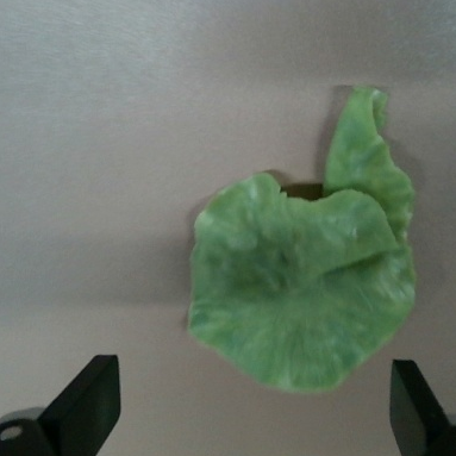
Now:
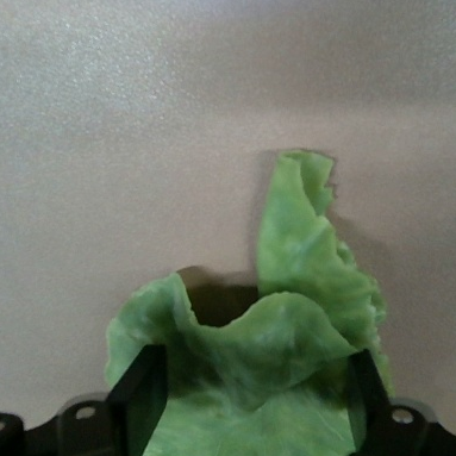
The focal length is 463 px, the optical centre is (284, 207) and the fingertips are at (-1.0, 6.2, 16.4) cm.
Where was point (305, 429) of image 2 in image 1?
[342, 303]
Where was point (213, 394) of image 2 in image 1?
[282, 266]
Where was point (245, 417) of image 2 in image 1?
[301, 287]
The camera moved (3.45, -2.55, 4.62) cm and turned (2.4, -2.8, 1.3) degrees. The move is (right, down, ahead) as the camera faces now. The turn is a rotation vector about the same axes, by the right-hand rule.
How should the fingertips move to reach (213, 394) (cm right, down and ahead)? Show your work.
In image 1: (282, 266)
Lens distortion: small
With the camera's turn undone = (282, 266) rotated by (-2.4, 2.8, -1.3) degrees = (306, 286)
Parallax in y = 286 - 394 = -108 px
Pixels from centre = 286 - 207 = 79 px
Depth = (focal length * move down - pixels from centre * move ahead) / parallax = (463 * (-2.55) - 79 * 4.62) / (-108) = (-1180.65 - 364.98) / (-108) = -1545.63 / (-108) = 14.3 cm
Right of the camera = (x - centre x) * depth / focal length = (213 - 284) * 14.3 / 463 = -2.2 cm
Down from the camera = (y - centre y) * depth / focal length = (394 - 207) * 14.3 / 463 = 5.8 cm
From the fingertips = (right, down, depth) - fingertips = (-2.2, 5.8, 14.3) - (-1.0, 6.2, 16.4) = (-1.2, -0.4, -2.1) cm
Would the fingertips close on that exact spot? yes
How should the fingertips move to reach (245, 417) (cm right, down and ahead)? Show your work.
In image 1: (301, 287)
Lens distortion: small
With the camera's turn undone = (301, 287) rotated by (-2.4, 2.8, -1.3) degrees = (326, 307)
Parallax in y = 307 - 417 = -110 px
Pixels from centre = 307 - 207 = 100 px
Depth = (focal length * move down - pixels from centre * move ahead) / parallax = (463 * (-2.55) - 100 * 4.62) / (-110) = (-1180.65 - 462) / (-110) = -1642.65 / (-110) = 14.9 cm
Right of the camera = (x - centre x) * depth / focal length = (245 - 284) * 14.9 / 463 = -1.3 cm
Down from the camera = (y - centre y) * depth / focal length = (417 - 207) * 14.9 / 463 = 6.8 cm
From the fingertips = (right, down, depth) - fingertips = (-1.3, 6.8, 14.9) - (-1.0, 6.2, 16.4) = (-0.3, 0.6, -1.5) cm
Would the fingertips close on that exact spot? yes
